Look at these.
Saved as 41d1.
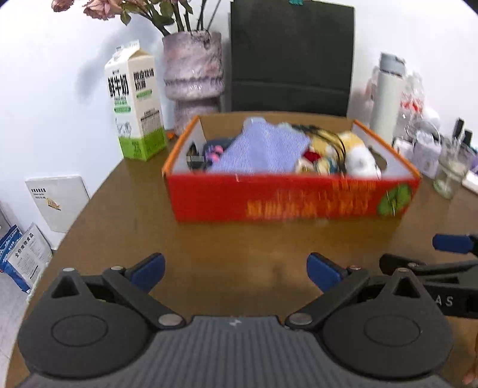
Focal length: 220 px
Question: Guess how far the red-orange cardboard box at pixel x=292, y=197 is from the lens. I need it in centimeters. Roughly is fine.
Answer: ~24 cm

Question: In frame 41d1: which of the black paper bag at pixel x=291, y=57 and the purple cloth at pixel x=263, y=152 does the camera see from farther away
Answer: the black paper bag

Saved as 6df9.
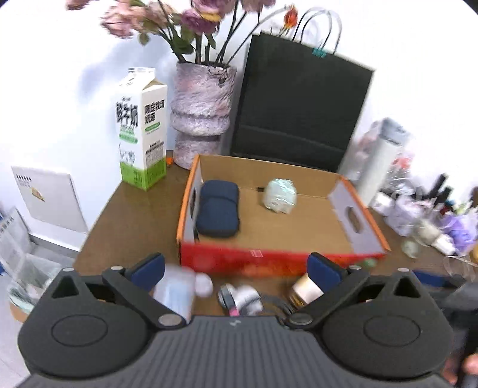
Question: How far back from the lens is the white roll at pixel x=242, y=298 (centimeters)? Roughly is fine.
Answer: ~26 cm

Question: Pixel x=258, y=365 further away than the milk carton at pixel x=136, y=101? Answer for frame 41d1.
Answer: no

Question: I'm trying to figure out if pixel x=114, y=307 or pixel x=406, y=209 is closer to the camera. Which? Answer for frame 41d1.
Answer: pixel x=114, y=307

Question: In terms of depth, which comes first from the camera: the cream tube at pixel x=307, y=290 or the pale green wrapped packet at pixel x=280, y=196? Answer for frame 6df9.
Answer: the cream tube

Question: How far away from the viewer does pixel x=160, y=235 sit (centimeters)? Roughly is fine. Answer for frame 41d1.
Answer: ~25 cm

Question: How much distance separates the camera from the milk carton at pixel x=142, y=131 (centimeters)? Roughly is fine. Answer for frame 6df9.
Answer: ~34 cm

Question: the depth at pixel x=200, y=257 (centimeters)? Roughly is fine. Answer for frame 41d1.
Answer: ~23 cm

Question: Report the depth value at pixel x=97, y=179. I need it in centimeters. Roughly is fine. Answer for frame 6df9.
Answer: ~66 cm

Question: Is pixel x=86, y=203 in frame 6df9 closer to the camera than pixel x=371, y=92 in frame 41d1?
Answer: no

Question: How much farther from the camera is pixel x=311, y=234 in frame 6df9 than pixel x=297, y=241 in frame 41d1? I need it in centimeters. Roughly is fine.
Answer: 16 cm

